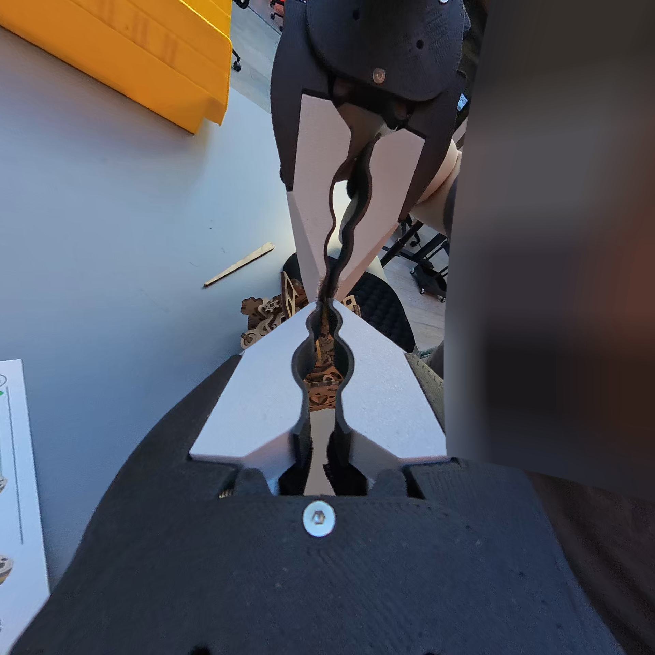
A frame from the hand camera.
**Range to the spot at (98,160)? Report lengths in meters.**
0.223

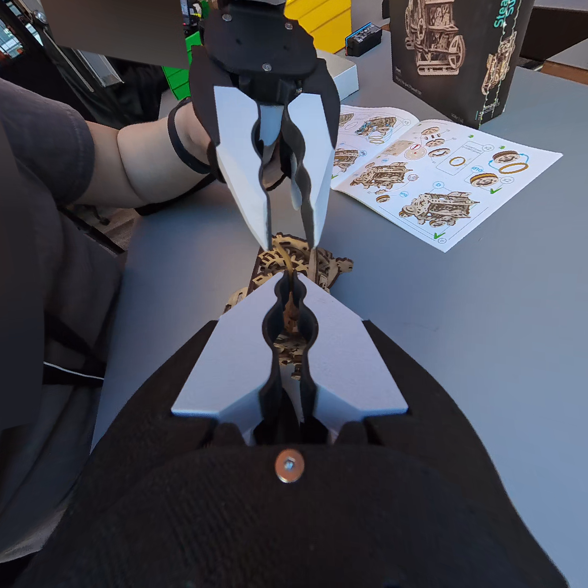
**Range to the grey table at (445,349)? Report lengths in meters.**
0.173

